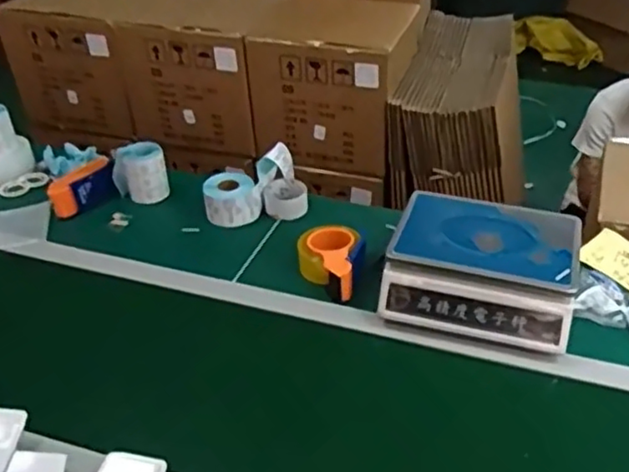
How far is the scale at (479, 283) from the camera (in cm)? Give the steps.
Edge pixels: (386, 253), (577, 288)
Real size ≈ 30.7 cm
Size in pixels = √((577 - 386)² + (288 - 253)²) = 194 px
Focal length ≈ 650 px
Distance = focal length × real size / size in pixels = 650 × 30.7 / 194 = 102.9 cm
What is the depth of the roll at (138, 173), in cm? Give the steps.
Edge pixels: (141, 141), (141, 204)
Real size ≈ 12.6 cm
Size in pixels = 204 - 141 = 63 px
Distance = focal length × real size / size in pixels = 650 × 12.6 / 63 = 130.0 cm
